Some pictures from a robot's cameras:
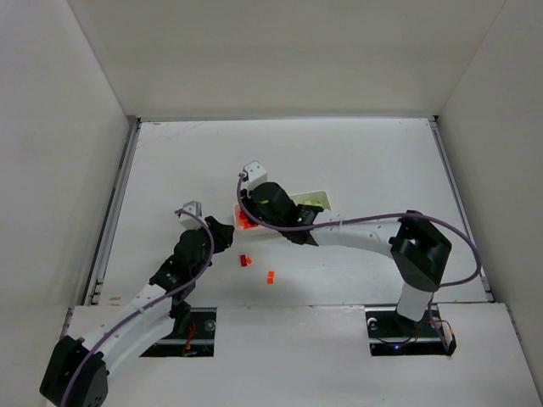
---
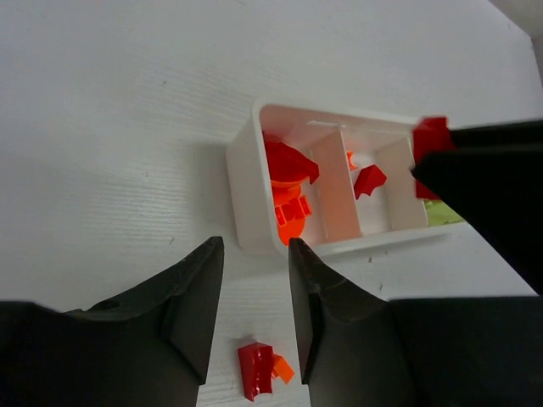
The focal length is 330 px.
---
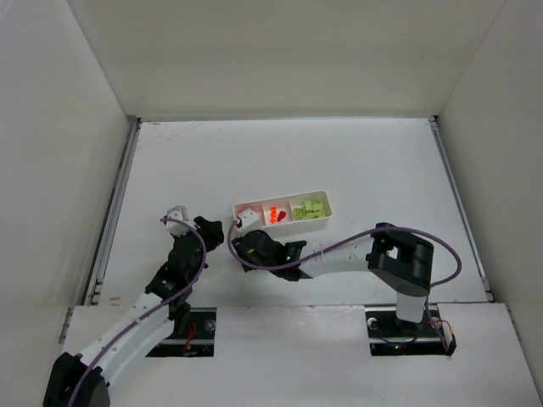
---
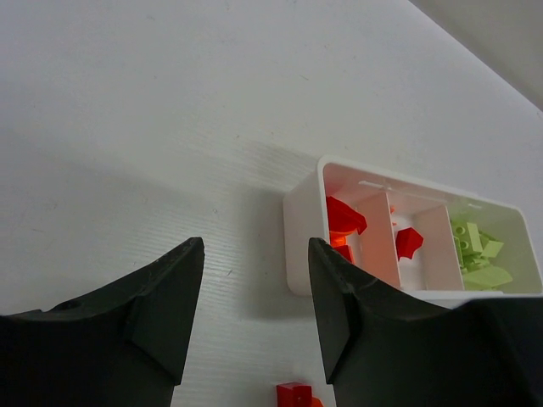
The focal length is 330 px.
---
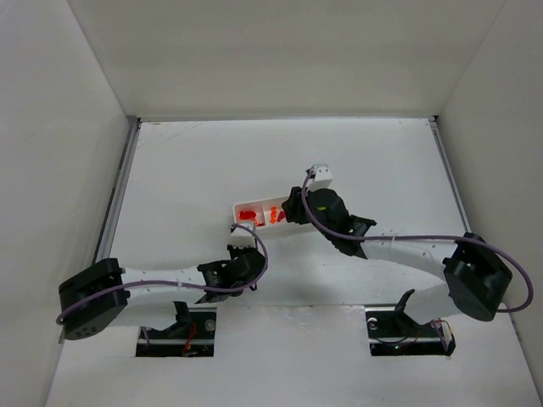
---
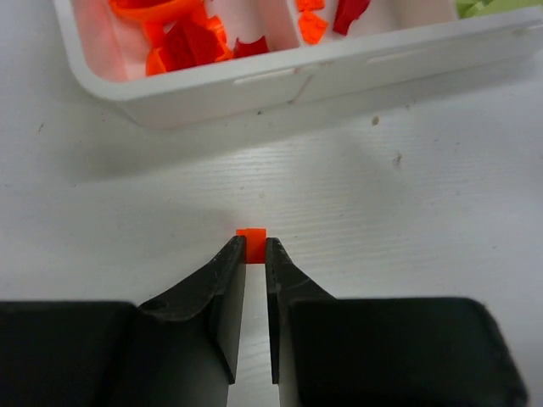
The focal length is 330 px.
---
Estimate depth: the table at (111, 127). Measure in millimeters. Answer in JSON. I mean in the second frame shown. {"answer_mm": 204}
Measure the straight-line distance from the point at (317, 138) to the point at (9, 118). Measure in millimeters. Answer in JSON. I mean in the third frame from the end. {"answer_mm": 233}
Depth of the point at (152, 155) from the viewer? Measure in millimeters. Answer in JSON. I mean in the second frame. {"answer_mm": 214}
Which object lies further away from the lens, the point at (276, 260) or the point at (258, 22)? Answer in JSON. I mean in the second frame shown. {"answer": "point at (258, 22)"}
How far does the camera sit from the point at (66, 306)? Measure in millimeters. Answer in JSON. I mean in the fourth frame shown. {"answer_mm": 74}
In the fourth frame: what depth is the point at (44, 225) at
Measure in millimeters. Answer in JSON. {"answer_mm": 184}
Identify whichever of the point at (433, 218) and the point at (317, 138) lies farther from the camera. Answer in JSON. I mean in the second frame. {"answer": "point at (433, 218)"}
